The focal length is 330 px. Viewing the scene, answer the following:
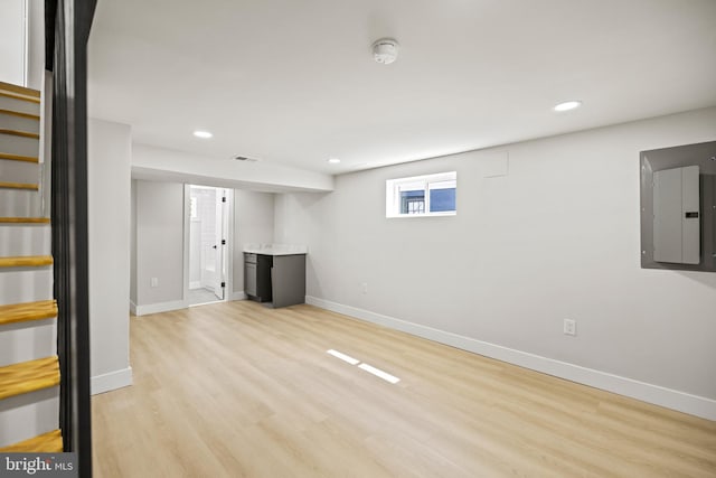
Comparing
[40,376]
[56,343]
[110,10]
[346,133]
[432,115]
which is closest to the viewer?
[40,376]

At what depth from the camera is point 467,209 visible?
143 inches

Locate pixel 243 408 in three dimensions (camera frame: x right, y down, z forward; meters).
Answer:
(-0.82, 1.21, 2.40)

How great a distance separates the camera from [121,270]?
2.70 m

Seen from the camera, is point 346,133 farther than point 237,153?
No

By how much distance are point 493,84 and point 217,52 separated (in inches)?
60.3

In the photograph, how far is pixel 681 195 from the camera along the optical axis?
2.38m

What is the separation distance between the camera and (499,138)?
3090 mm

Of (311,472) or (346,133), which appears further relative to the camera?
(346,133)

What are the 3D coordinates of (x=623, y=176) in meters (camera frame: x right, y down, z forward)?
(2.10, -0.49, 2.64)

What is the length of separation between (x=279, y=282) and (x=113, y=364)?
2815mm

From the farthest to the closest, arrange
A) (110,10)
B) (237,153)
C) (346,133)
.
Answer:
1. (237,153)
2. (346,133)
3. (110,10)

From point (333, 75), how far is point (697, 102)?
2.42 meters

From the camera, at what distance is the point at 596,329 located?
9.11ft

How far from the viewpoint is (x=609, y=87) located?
6.59ft

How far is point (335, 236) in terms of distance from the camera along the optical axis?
5242mm

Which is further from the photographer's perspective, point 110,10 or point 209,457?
point 209,457

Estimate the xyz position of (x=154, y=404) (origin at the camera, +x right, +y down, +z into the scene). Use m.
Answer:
(-1.47, 1.20, 2.43)

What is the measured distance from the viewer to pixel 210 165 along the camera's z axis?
3.85 meters

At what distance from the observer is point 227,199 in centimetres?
591

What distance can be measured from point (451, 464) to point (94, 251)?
2.88 metres

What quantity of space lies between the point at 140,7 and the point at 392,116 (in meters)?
1.67

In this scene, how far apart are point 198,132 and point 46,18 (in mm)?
1444
